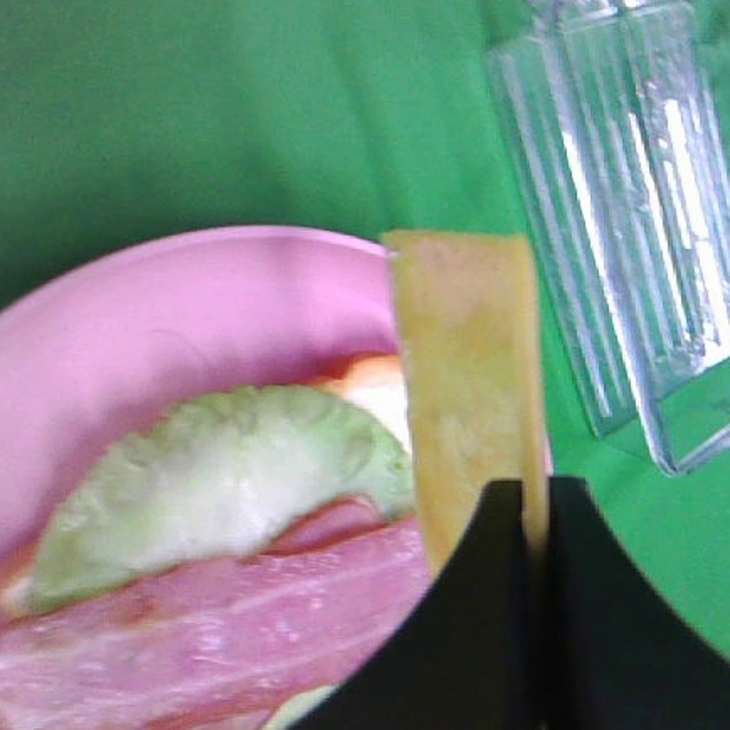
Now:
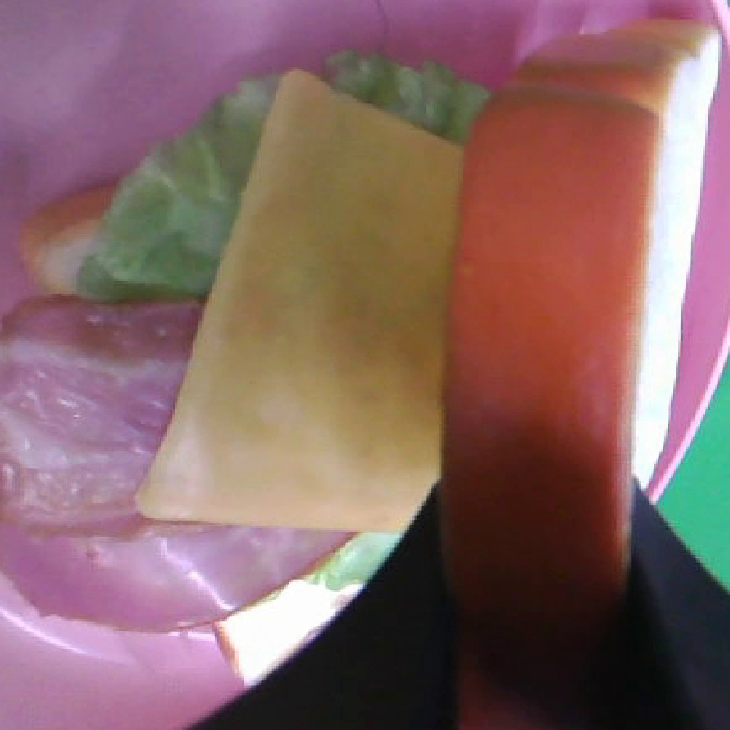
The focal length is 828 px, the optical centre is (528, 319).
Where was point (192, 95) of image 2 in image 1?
[87, 460]
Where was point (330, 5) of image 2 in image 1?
[168, 374]
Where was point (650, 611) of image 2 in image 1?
on the gripper
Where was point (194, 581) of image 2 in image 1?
out of view
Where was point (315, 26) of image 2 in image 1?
[161, 390]
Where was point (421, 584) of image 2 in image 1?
on the gripper
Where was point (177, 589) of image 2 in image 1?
out of view
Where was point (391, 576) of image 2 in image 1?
on the gripper
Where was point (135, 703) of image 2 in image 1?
out of view
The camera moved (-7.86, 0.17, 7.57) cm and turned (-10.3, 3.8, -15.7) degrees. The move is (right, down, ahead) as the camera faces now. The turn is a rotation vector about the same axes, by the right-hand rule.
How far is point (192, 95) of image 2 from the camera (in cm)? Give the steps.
In image 1: (87, 460)
Lens distortion: small
Without the rotation = (87, 460) rotated by (10.3, -3.8, 15.7) degrees = (13, 178)
Shift in x = 13 − 192 = -179 px
Pixels from centre = 13 − 528 = -515 px
Depth = (focal length × move right − pixels from centre × move ahead) / shift = (828 × (-7.86) − (-515) × 7.57) / (-179) = (-6508.08 − (-3898.55)) / (-179) = -2609.53 / (-179) = 14.6 cm
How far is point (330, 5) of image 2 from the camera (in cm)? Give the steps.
In image 1: (168, 374)
Lens distortion: small
Without the rotation = (168, 374) rotated by (10.3, -3.8, 15.7) degrees = (114, 113)
Shift in x = 114 − 330 = -216 px
Pixels from centre = 114 − 528 = -414 px
Depth = (focal length × move right − pixels from centre × move ahead) / shift = (828 × (-7.86) − (-414) × 7.57) / (-216) = (-6508.08 − (-3133.98)) / (-216) = -3374.1 / (-216) = 15.6 cm
